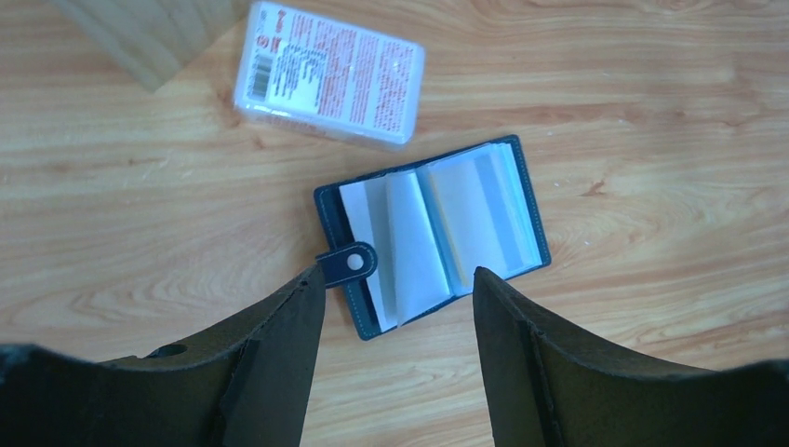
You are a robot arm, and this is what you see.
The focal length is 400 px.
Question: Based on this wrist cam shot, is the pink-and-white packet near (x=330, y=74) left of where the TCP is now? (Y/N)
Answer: Y.

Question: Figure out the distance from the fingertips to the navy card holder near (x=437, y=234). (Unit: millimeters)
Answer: 132 millimeters.

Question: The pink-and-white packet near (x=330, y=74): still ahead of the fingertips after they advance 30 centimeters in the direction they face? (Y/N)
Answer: N.

